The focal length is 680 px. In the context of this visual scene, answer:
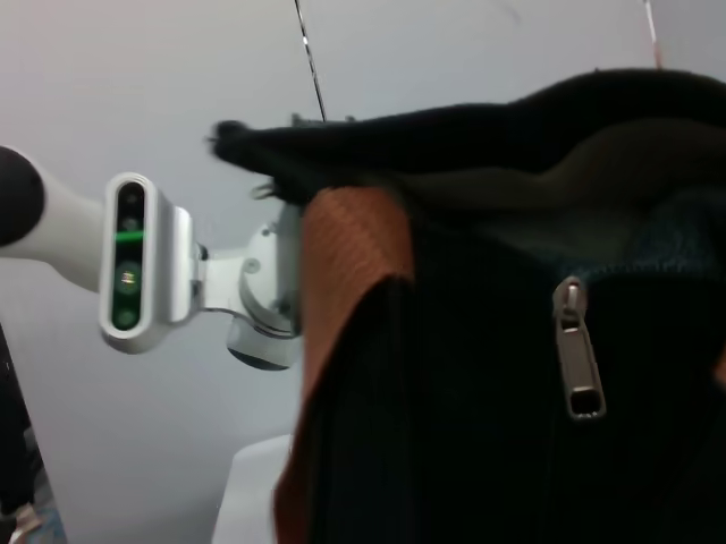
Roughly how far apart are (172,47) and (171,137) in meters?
0.09

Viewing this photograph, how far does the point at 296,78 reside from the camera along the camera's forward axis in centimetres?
73.6

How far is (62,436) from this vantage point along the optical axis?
765mm

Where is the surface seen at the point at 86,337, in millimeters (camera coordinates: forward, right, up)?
(756, -310, -69)

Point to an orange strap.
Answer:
(346, 295)

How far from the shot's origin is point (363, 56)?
744 mm

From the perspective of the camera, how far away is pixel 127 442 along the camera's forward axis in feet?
2.54

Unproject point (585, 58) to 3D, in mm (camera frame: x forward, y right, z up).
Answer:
(772, 240, 240)

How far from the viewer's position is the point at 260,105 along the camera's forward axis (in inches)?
28.87

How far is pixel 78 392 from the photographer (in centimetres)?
76.2

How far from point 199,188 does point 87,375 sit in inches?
9.53

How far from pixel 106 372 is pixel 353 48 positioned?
0.45m

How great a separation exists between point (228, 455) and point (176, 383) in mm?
103

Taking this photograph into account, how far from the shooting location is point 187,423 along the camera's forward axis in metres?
0.78

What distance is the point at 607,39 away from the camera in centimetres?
77.2
